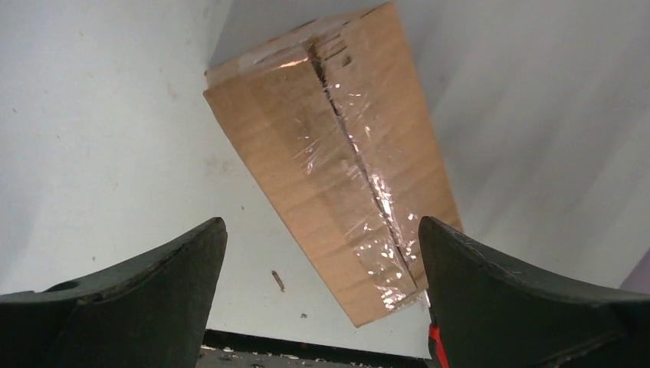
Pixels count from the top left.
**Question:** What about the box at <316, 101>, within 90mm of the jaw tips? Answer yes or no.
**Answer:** yes

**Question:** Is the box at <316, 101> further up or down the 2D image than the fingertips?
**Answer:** up

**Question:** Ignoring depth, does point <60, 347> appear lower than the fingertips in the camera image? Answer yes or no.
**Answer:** yes

